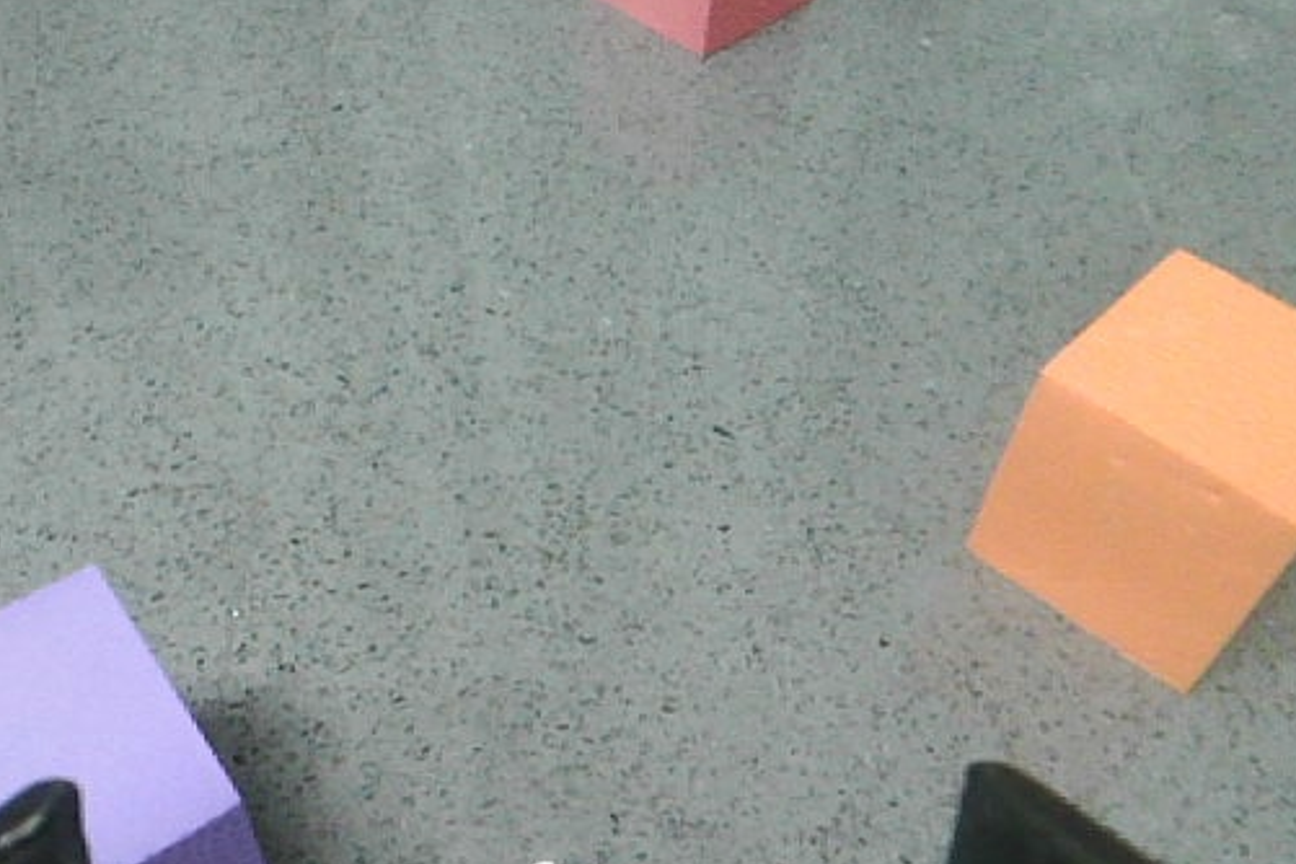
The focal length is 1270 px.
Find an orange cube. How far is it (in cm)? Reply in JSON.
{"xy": [1180, 456], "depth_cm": 26.1}
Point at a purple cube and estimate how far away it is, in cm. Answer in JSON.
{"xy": [47, 689], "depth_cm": 22.3}
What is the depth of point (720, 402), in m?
0.352
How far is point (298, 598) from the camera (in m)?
0.309
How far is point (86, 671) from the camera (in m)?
0.225
